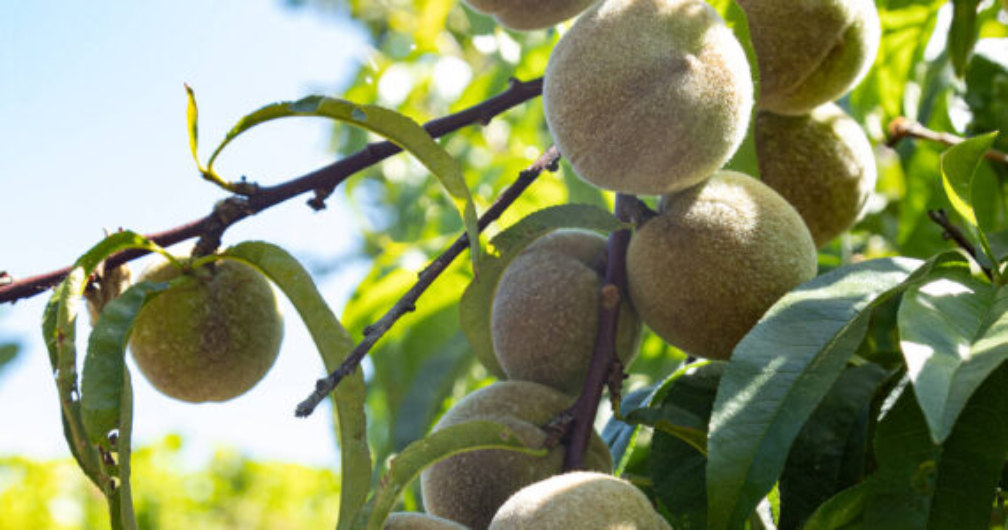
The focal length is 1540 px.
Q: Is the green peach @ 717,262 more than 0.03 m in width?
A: yes
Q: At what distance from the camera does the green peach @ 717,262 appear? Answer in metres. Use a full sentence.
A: The picture puts the green peach @ 717,262 at a depth of 0.438 m.
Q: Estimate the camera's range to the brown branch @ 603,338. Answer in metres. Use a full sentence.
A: Along the camera's viewing axis, the brown branch @ 603,338 is 0.455 m out.
